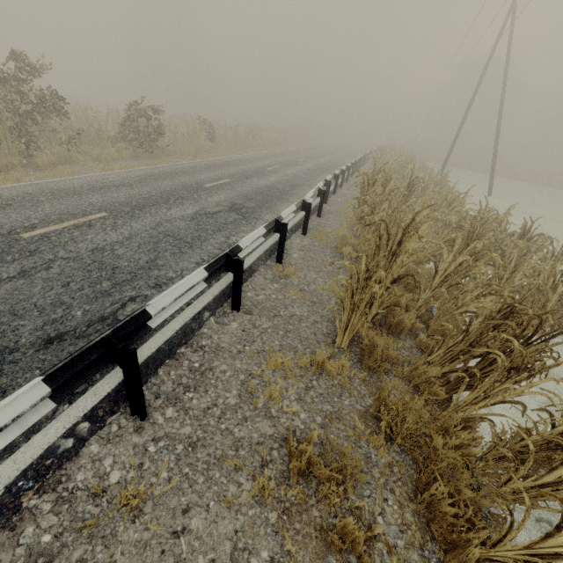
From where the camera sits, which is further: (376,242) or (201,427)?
(376,242)

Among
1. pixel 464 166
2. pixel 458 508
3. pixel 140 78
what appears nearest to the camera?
pixel 458 508

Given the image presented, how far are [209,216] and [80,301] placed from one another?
13.5ft

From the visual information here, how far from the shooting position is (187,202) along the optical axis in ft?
26.3

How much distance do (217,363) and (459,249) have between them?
6626 millimetres

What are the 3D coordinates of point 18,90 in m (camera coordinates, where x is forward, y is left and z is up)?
(10.09, 9.42, 6.86)

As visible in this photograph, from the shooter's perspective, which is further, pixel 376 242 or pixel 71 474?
pixel 376 242

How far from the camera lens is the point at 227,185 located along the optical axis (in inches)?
414

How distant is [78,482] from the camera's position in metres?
2.23

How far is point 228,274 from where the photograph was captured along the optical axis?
5125 millimetres

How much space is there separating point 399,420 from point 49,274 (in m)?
5.08

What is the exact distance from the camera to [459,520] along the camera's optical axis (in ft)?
7.28

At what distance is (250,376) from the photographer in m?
3.41

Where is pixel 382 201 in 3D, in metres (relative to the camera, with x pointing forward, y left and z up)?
(6.65, -2.38, 1.88)

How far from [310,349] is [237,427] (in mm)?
1493

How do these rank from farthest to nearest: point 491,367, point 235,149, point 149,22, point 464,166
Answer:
point 149,22, point 464,166, point 235,149, point 491,367

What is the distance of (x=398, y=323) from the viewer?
14.9 ft

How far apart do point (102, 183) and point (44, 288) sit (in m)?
6.12

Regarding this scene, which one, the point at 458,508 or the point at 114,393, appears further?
the point at 114,393

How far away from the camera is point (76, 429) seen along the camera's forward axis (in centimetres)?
249

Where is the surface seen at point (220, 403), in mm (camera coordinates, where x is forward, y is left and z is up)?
(3047, 662, -1319)
